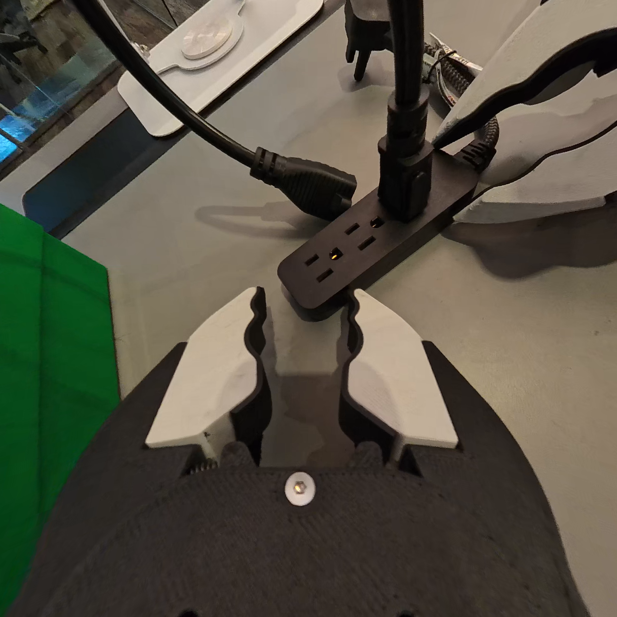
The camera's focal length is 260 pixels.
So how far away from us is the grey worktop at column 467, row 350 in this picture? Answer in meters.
0.135m
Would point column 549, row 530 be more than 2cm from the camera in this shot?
yes
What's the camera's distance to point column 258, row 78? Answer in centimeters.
25.4cm
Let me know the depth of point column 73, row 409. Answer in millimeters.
147mm
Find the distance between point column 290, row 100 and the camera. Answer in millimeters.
231mm
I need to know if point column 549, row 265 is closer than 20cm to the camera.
yes
